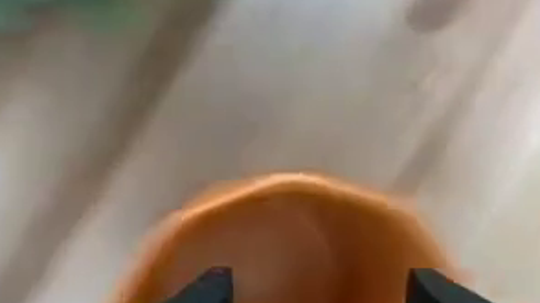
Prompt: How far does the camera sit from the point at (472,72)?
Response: Its depth is about 22.8 centimeters.

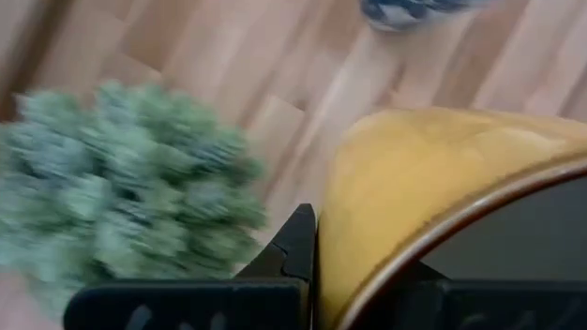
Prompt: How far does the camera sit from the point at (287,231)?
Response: Its depth is about 8.2 centimeters.

